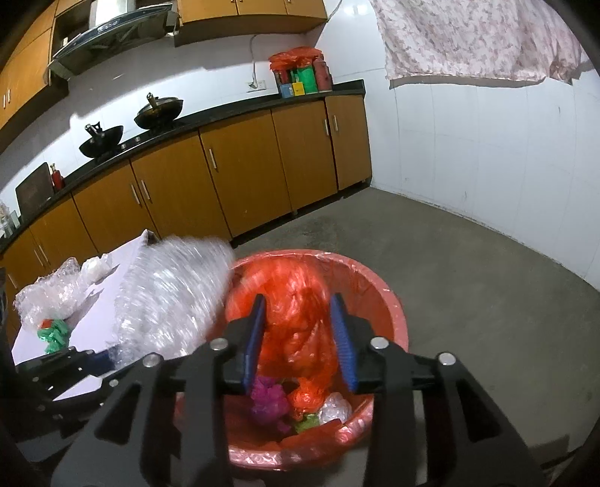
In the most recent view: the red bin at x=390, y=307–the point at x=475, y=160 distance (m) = 1.247
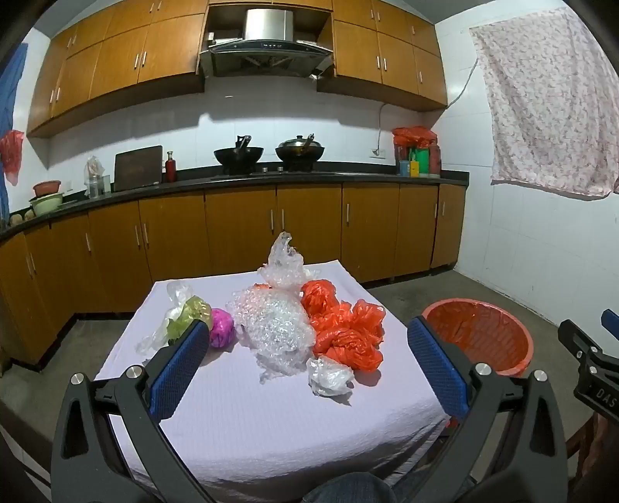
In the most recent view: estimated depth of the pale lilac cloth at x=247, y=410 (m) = 0.258
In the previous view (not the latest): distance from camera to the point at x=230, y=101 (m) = 1.446
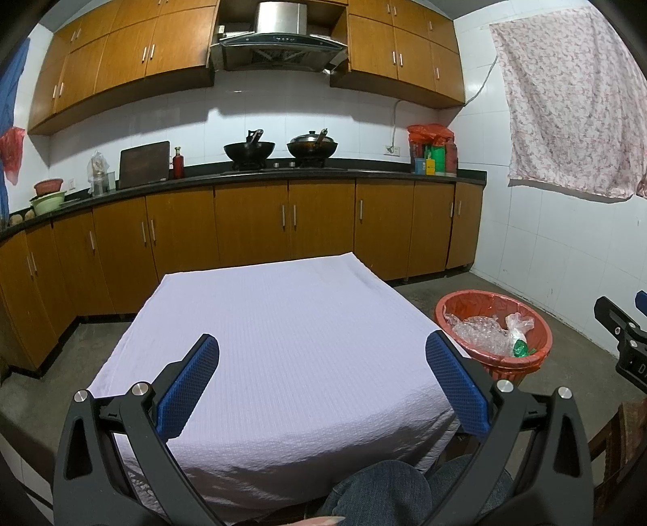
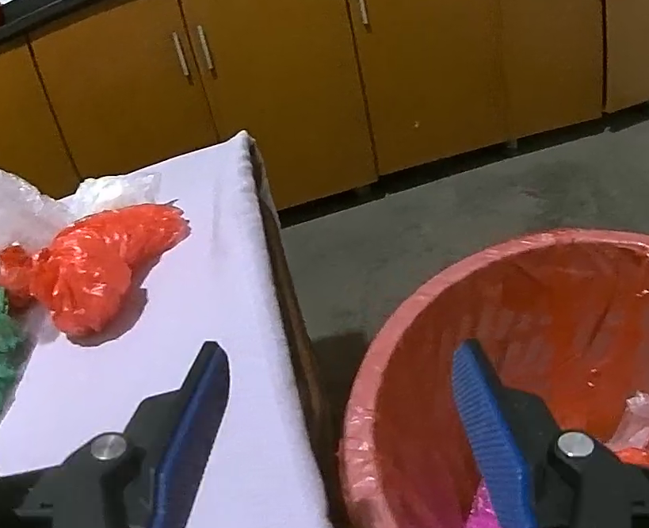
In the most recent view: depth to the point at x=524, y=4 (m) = 1.099
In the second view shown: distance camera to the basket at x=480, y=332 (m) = 0.472
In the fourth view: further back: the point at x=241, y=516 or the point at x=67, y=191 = point at x=67, y=191
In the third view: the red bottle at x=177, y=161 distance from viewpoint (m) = 1.392
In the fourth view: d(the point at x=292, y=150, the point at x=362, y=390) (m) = 1.041
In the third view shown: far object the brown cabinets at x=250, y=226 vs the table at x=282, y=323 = brown cabinets
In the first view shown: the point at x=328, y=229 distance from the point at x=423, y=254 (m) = 0.566
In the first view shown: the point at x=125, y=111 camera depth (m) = 1.050
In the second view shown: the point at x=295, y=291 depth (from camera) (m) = 0.480
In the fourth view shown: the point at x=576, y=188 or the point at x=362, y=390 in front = point at x=362, y=390
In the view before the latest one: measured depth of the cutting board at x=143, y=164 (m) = 1.318
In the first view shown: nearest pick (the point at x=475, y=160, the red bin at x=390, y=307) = red bin at x=390, y=307
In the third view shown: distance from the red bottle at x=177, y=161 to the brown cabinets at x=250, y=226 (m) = 0.813
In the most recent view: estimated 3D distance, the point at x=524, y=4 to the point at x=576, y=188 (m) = 0.526
